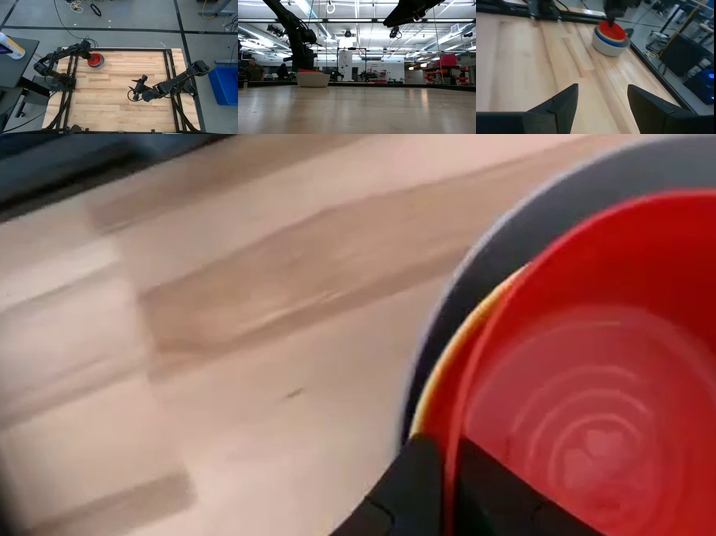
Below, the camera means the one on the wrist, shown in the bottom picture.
<question>What's the depth of pixel column 376, row 189 in this frame? Use mm. Answer in a sentence.</question>
<answer>Relative to the camera, pixel column 376, row 189 sits at a depth of 173 millimeters.</answer>
<question>What's the depth of the red bowl at pixel column 630, row 417 in this frame? Use mm. Answer in a sentence.</question>
<answer>Relative to the camera, the red bowl at pixel column 630, row 417 sits at a depth of 130 millimeters.</answer>
<question>What's the depth of pixel column 496, row 235 in this frame? Use mm. Answer in a sentence.</question>
<answer>Relative to the camera, pixel column 496, row 235 sits at a depth of 162 millimeters.</answer>
